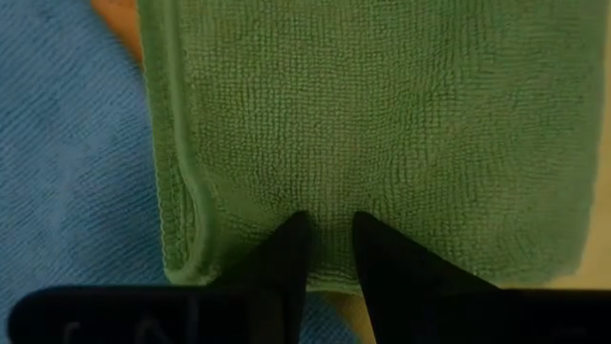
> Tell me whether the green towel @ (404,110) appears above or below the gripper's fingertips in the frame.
Above
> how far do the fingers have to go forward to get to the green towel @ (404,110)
16 mm
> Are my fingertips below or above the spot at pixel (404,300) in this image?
Above
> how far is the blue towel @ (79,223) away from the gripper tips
88 mm
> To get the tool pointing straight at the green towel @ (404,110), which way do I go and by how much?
Right: 25 mm / up: 39 mm
